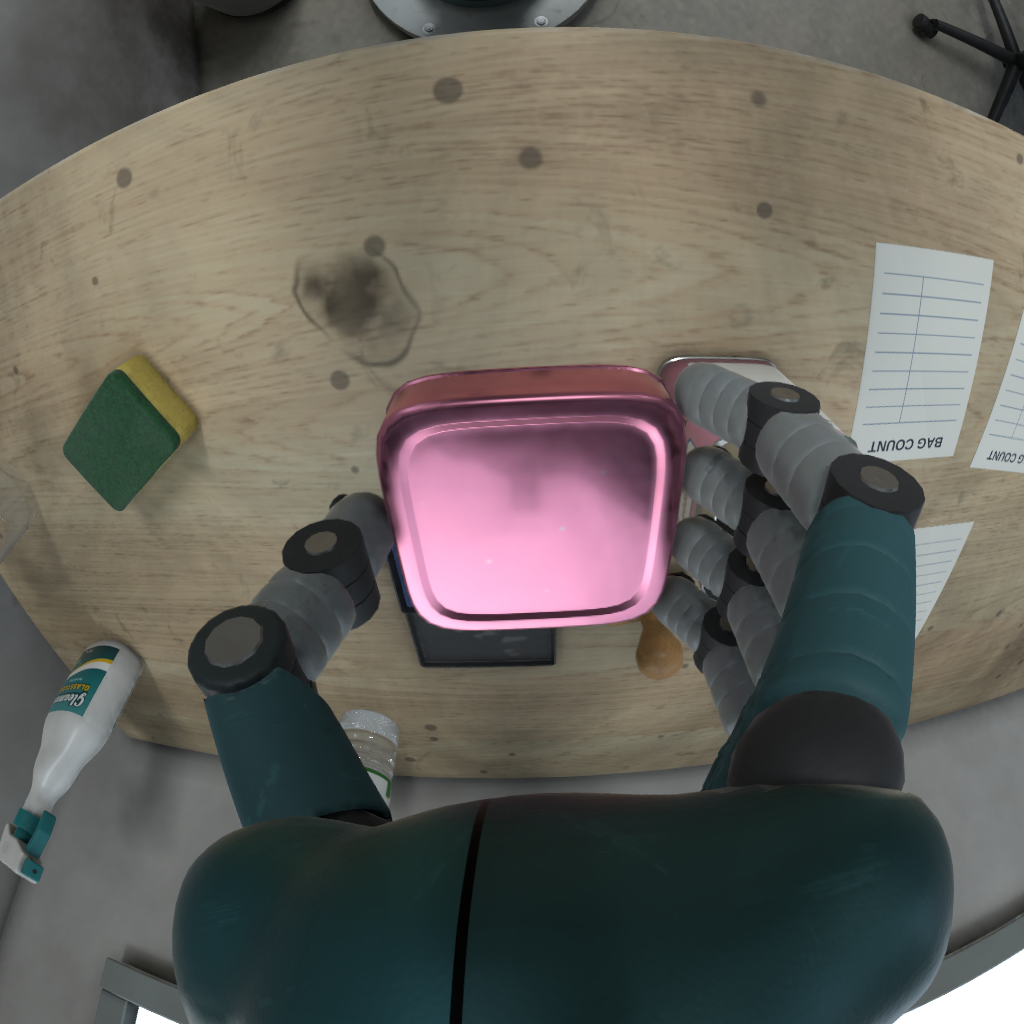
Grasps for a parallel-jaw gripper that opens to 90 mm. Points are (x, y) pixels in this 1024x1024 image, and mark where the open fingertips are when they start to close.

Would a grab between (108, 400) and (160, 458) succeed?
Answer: No

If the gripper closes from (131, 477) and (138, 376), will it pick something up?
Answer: No

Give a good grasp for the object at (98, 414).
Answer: [[94, 384], [175, 474]]

